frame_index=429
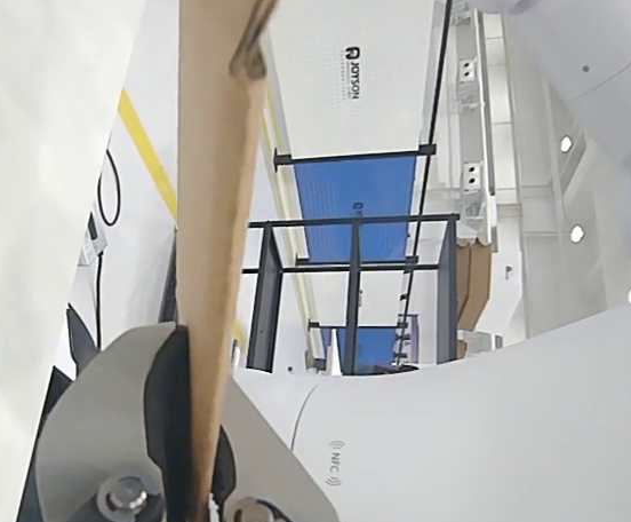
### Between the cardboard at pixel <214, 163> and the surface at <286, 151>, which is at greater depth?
The surface at <286, 151>

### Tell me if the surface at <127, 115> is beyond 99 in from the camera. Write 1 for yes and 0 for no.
0

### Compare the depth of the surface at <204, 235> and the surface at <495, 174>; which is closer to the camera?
The surface at <204, 235>

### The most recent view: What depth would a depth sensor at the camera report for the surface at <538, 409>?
Around 16 in

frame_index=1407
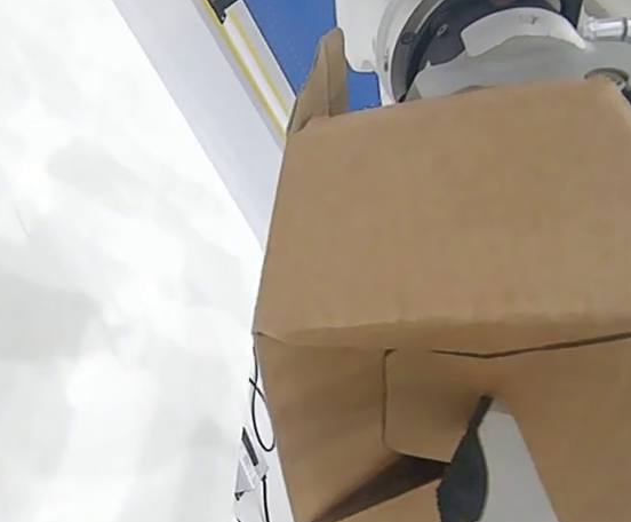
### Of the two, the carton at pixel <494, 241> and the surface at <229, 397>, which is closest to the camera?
The carton at pixel <494, 241>

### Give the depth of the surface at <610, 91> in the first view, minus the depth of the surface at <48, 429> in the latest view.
8 in

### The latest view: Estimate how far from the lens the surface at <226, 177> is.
Around 93 in

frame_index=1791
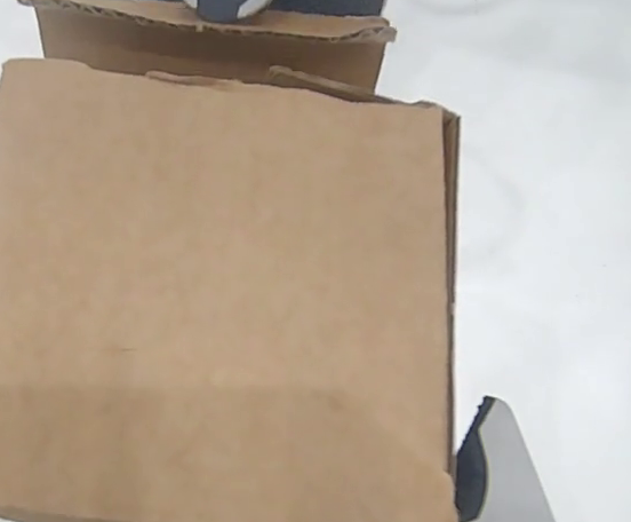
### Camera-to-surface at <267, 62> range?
Around 4 in

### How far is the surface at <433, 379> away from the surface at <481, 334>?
Around 4 in

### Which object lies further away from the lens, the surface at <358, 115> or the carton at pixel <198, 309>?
The surface at <358, 115>

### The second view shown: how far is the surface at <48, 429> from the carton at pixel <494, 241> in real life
Around 12 in

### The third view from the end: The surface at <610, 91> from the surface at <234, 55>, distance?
Around 20 in

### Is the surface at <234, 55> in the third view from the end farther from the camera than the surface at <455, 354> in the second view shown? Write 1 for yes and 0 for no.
0

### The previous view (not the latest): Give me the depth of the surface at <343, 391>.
Around 4 in

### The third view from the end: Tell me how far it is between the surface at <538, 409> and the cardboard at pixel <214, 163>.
Around 15 in

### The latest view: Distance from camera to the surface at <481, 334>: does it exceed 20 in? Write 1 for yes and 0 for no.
0

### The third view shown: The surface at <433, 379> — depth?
Around 3 in

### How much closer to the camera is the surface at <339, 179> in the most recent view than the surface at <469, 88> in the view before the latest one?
4 in

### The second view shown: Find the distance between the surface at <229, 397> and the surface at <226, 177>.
Around 75 in

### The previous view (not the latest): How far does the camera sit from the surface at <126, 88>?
Around 22 in

